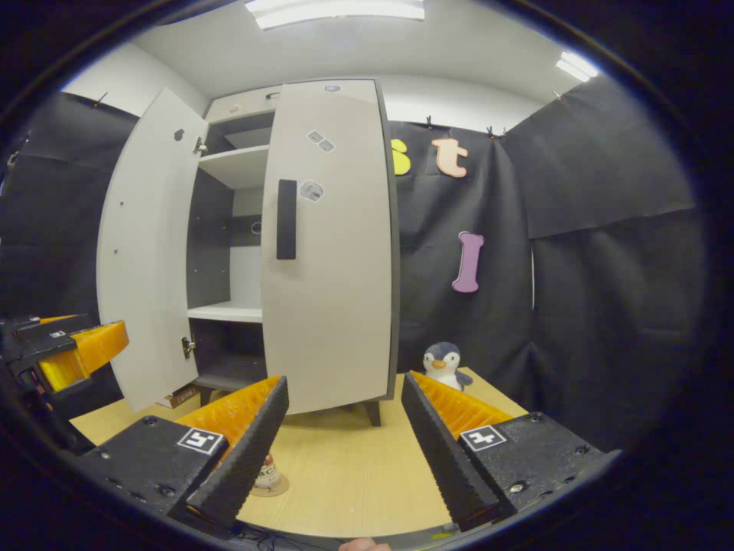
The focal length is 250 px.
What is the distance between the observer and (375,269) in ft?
1.628

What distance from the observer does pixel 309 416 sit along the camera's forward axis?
57.7 centimetres

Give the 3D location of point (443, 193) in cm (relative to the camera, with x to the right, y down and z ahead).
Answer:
(35.7, -42.0, 102.8)

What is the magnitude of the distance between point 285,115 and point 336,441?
2.944 ft

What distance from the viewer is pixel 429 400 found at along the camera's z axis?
0.109 metres

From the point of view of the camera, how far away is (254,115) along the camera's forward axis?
0.485m

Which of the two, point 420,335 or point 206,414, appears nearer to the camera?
point 206,414

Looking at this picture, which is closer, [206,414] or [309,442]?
[206,414]

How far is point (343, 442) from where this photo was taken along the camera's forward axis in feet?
1.538

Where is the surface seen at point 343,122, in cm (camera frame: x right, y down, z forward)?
(-4.2, -41.1, 47.2)

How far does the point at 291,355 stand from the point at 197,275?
0.379m

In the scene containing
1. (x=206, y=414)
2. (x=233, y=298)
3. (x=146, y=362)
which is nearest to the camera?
(x=206, y=414)

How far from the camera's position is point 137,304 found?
30.9cm

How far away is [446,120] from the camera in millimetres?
1066

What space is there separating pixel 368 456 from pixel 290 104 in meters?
0.966

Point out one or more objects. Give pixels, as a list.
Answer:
- table [345,474]
- bottle [267,475]

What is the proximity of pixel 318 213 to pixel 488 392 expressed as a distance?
2.582 ft

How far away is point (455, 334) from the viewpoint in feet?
3.452
